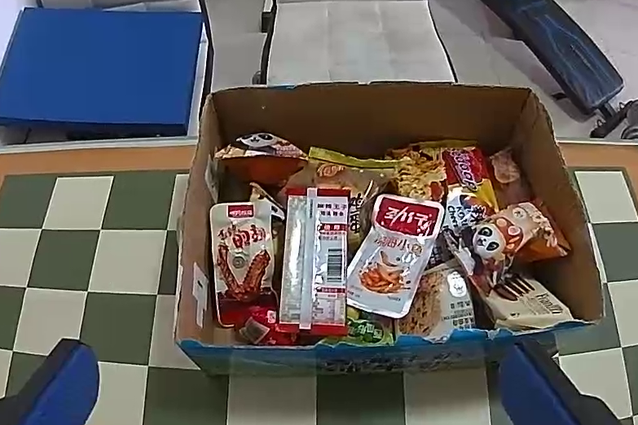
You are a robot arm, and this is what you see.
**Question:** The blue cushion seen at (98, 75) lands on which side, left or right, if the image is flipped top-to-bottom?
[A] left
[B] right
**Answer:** A

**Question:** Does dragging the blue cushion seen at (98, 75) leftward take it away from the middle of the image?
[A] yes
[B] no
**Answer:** A

